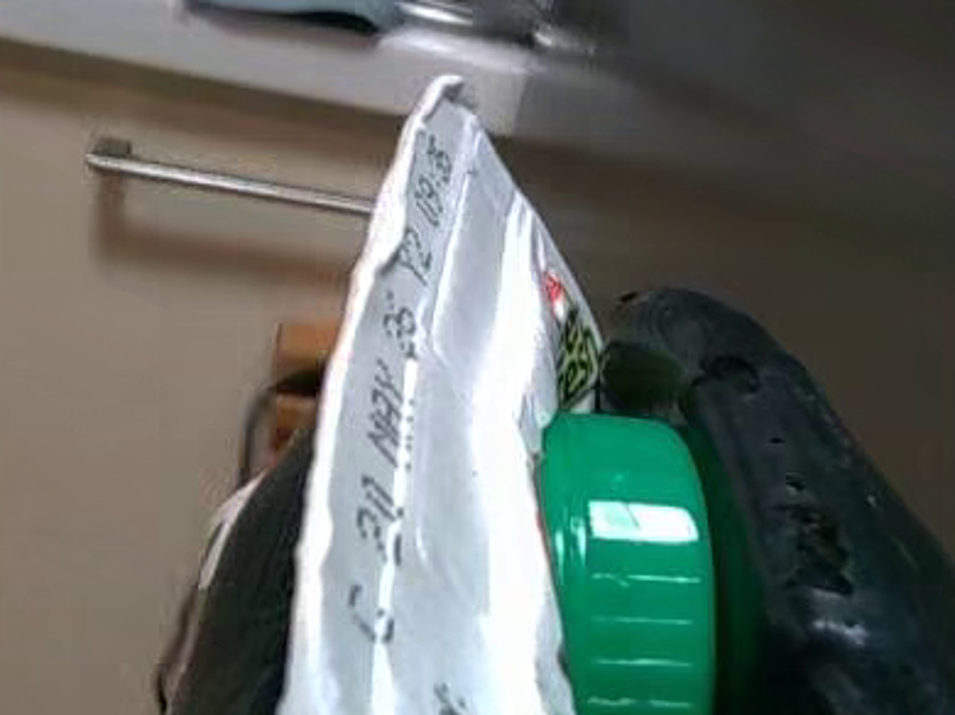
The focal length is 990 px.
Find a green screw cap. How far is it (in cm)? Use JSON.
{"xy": [623, 500], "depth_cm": 7.0}
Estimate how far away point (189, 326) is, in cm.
54.8
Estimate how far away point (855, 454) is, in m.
0.068
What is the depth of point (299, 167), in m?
0.515
